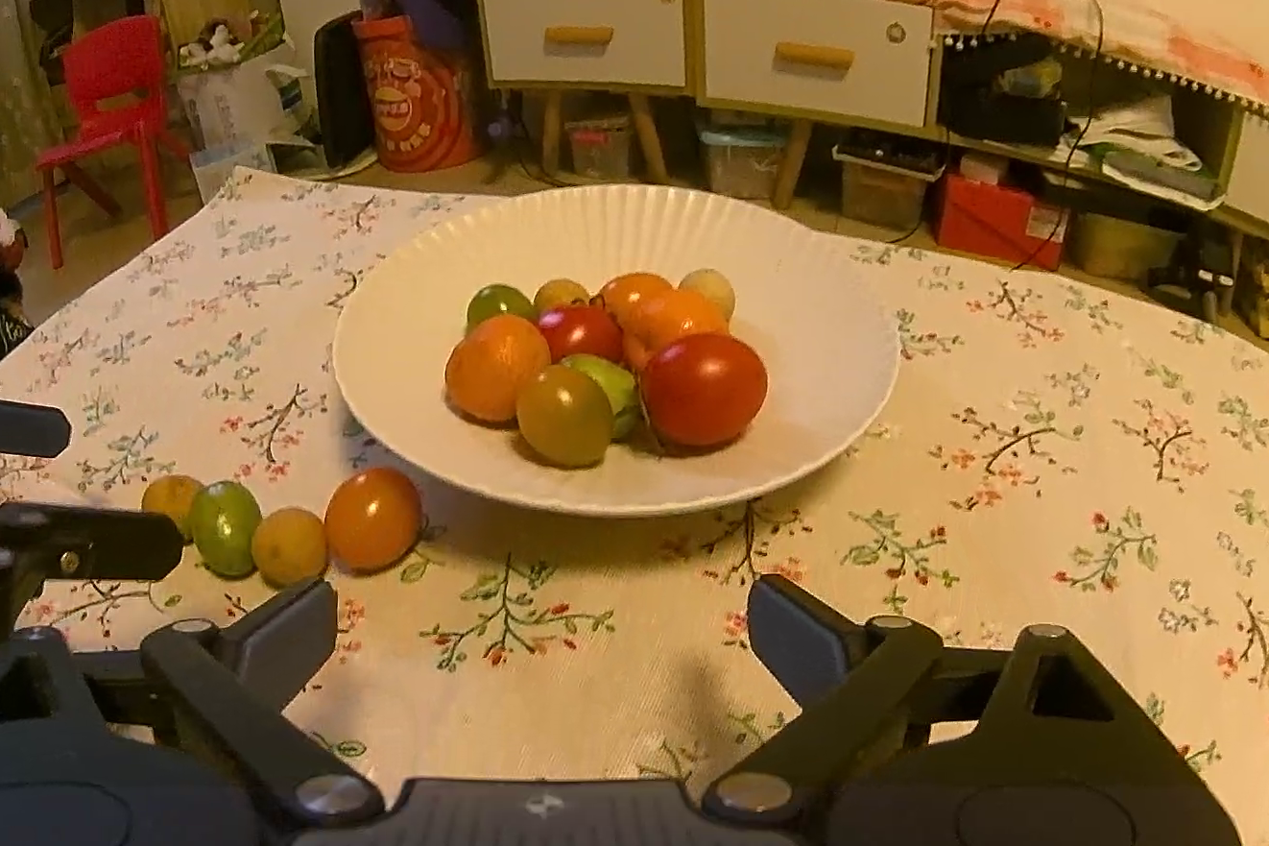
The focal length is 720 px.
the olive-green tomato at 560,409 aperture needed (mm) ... 31
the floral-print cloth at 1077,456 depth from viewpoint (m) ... 0.221
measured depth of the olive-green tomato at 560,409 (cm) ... 21.1
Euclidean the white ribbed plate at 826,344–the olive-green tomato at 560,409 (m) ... 0.112
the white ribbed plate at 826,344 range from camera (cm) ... 25.2
